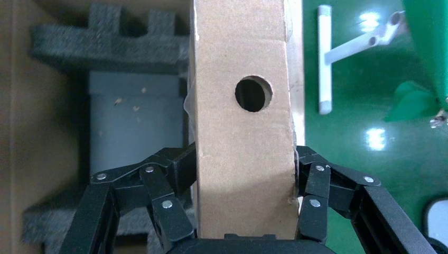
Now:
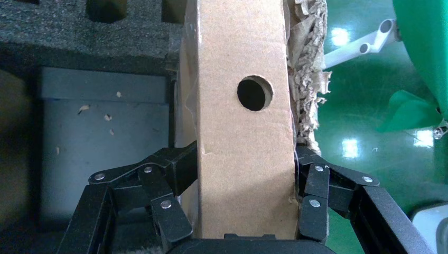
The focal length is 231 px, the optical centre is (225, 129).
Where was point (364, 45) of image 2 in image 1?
[373, 38]
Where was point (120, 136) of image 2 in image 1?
[145, 123]
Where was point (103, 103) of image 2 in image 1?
[132, 98]
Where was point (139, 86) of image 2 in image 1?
[159, 84]
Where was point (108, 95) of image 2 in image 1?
[135, 91]
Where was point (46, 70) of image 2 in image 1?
[92, 73]
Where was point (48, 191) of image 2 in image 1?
[94, 164]
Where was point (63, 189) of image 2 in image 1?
[104, 163]
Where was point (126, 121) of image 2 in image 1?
[149, 112]
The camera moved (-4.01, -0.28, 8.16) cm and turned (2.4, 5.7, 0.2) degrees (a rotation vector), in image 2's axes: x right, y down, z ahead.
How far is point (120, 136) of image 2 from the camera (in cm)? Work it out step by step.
Same point in image 1: (145, 123)
Lens distortion: small
With the camera's turn undone = (145, 123) rotated by (-2.4, -5.7, -0.2) degrees = (118, 133)
Parallax in y = 133 - 136 = -3 px, too small to triangulate
Depth ≈ 35.1 cm
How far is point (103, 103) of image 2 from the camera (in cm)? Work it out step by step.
Same point in image 1: (132, 98)
Lens distortion: small
With the camera's turn undone = (132, 98) rotated by (-2.4, -5.7, -0.2) degrees = (105, 107)
Parallax in y = 107 - 103 = 4 px, too small to triangulate
Depth ≈ 34.2 cm
